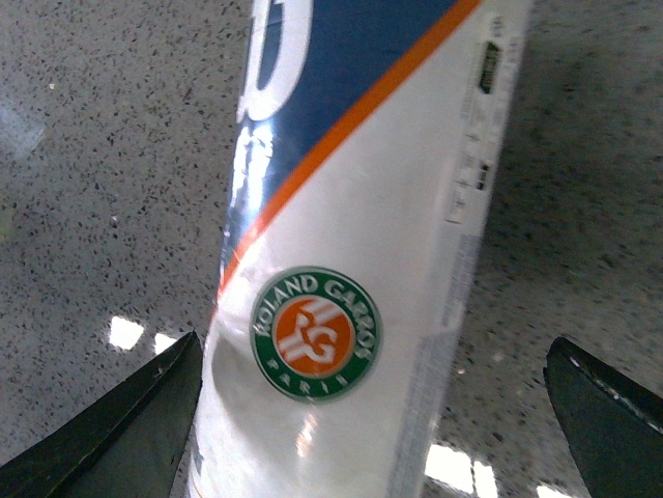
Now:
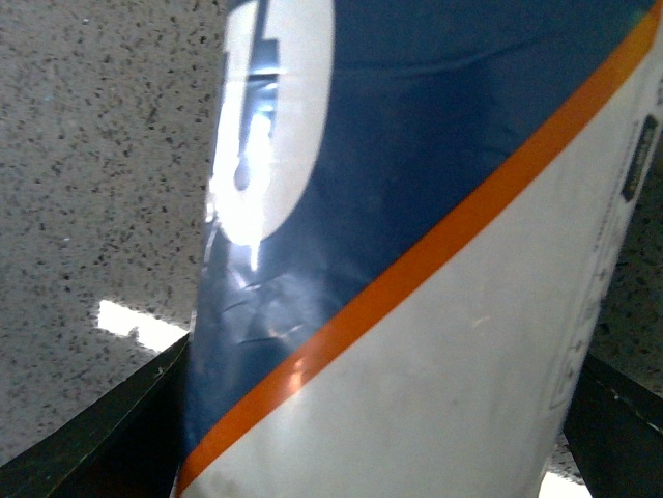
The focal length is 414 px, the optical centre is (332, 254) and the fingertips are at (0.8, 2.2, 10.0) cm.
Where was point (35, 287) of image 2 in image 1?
[88, 238]
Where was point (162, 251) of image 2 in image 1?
[192, 199]
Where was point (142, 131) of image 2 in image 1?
[180, 106]
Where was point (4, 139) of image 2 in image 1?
[70, 118]
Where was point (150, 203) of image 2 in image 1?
[185, 162]
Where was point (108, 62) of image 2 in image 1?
[155, 55]
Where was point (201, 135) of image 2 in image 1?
[226, 107]
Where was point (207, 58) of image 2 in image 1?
[232, 49]
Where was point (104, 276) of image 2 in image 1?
[145, 223]
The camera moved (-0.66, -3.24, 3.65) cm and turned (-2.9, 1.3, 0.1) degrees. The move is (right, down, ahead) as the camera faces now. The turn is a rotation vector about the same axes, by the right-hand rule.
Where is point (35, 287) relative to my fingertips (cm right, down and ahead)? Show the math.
Match in image 1: (88, 238)
Lens distortion: small
Without the rotation = (88, 238) rotated by (2.9, -1.3, -0.1) degrees = (74, 217)
Parallax in y = 217 − 287 = -70 px
Pixels from centre = 217 − 254 = -37 px
Depth = (focal length × move down − pixels from centre × move ahead) ÷ parallax = (414 × (-3.24) − (-37) × 3.65) ÷ (-70) = (-1341.36 − (-135.05)) ÷ (-70) = -1206.31 ÷ (-70) = 17.2 cm
Right of the camera = (x − centre x) × depth ÷ focal length = (35 − 332) × 17.2 ÷ 414 = -12.3 cm
Down from the camera = (y − centre y) × depth ÷ focal length = (287 − 254) × 17.2 ÷ 414 = 1.4 cm
From the fingertips = (right, down, depth) − fingertips = (-12.3, 1.4, 17.2) − (0.8, 2.2, 10.0) = (-13.1, -0.8, 7.2) cm
Would the fingertips close on that exact spot? no
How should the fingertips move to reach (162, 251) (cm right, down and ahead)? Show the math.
Match in image 1: (192, 199)
Lens distortion: small
Without the rotation = (192, 199) rotated by (2.9, -1.3, -0.1) degrees = (180, 177)
Parallax in y = 177 − 251 = -74 px
Pixels from centre = 177 − 254 = -77 px
Depth = (focal length × move down − pixels from centre × move ahead) ÷ parallax = (414 × (-3.24) − (-77) × 3.65) ÷ (-74) = (-1341.36 − (-281.05)) ÷ (-74) = -1060.31 ÷ (-74) = 14.3 cm
Right of the camera = (x − centre x) × depth ÷ focal length = (162 − 332) × 14.3 ÷ 414 = -5.9 cm
Down from the camera = (y − centre y) × depth ÷ focal length = (251 − 254) × 14.3 ÷ 414 = -0.1 cm
From the fingertips = (right, down, depth) − fingertips = (-5.9, -0.1, 14.3) − (0.8, 2.2, 10.0) = (-6.7, -2.3, 4.3) cm
Would the fingertips close on that exact spot? no
